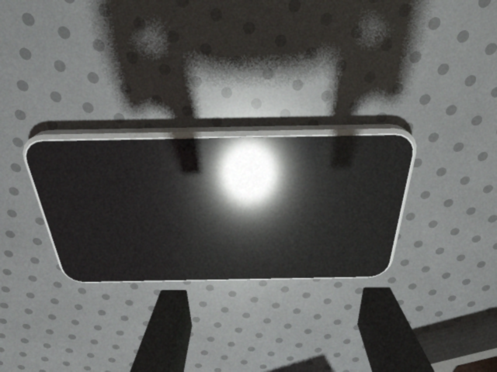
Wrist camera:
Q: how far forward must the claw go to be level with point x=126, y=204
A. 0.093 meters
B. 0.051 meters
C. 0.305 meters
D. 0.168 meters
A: B
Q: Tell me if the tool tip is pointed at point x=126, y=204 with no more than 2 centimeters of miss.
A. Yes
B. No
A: B
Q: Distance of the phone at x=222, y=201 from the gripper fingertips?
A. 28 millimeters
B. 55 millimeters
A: B
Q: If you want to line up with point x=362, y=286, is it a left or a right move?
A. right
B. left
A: A
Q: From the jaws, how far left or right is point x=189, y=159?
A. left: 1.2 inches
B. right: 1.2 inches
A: A
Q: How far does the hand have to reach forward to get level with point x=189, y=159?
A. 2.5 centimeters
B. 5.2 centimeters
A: B
